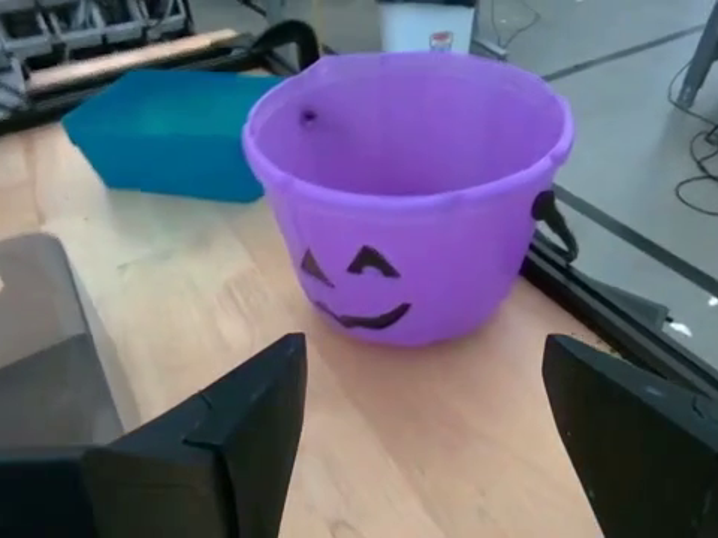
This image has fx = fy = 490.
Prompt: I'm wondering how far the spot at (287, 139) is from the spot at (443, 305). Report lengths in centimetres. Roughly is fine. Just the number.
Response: 14

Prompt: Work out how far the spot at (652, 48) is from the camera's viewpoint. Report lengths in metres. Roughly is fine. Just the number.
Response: 2.61

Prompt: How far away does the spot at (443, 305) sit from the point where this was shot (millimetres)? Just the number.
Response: 264

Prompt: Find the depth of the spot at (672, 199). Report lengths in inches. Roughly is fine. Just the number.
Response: 65

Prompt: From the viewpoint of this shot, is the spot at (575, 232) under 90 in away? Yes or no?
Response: Yes.

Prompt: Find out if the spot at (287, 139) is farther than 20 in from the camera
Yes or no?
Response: No.

